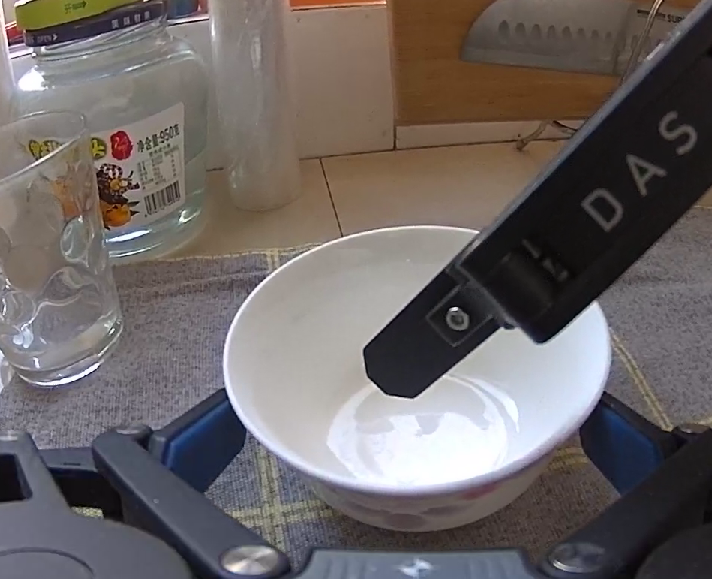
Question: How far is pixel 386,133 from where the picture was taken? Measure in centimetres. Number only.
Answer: 40.0

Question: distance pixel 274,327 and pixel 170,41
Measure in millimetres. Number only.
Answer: 196

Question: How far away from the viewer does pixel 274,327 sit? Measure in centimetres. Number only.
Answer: 17.0

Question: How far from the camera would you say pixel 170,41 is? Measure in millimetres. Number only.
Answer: 276

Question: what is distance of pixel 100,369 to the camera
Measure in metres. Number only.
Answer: 0.228

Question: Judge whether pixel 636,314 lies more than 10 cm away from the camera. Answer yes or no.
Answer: Yes

